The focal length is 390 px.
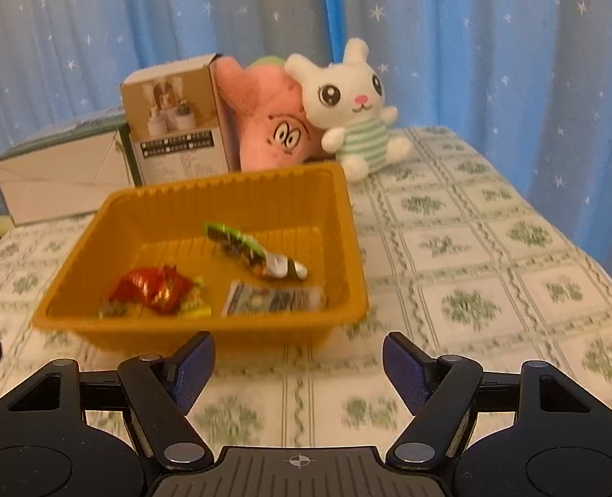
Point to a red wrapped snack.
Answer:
(153, 286)

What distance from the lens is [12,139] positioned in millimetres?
973

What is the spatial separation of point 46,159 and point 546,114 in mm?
916

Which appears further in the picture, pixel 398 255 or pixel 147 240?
pixel 147 240

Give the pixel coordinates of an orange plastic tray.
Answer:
(79, 270)

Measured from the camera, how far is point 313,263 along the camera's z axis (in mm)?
388

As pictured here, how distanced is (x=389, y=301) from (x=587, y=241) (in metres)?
0.74

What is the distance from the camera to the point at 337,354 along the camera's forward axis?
0.982ft

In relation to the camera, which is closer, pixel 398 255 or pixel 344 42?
pixel 398 255

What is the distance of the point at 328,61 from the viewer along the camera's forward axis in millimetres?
650

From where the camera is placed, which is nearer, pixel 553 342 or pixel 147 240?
pixel 553 342

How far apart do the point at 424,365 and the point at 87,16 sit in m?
0.97

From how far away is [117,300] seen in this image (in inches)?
14.14

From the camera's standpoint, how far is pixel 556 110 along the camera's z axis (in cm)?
64.3

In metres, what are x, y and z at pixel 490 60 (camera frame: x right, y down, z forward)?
(0.358, -0.362, 0.636)

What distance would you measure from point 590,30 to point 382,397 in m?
0.74

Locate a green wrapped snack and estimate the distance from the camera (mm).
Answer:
[247,249], 371 mm

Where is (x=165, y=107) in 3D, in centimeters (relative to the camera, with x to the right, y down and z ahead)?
(-19.1, -19.2, 48.8)

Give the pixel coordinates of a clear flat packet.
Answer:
(274, 299)

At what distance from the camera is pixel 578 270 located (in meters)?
0.33

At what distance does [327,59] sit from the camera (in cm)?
64.7
